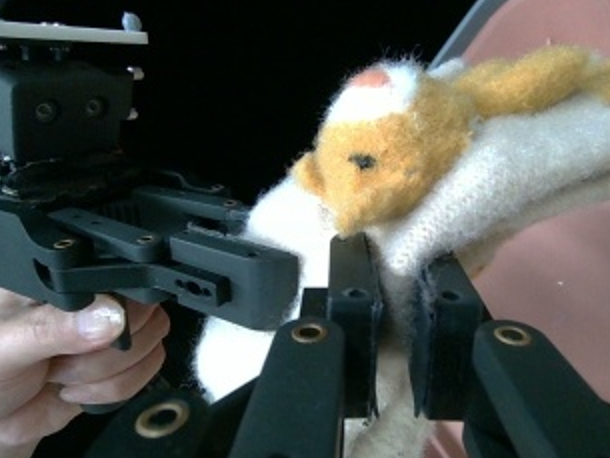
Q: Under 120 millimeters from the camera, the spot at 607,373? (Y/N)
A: N
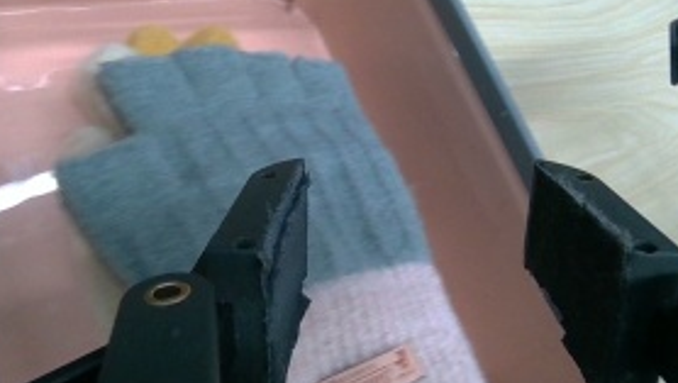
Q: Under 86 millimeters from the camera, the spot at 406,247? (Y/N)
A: N
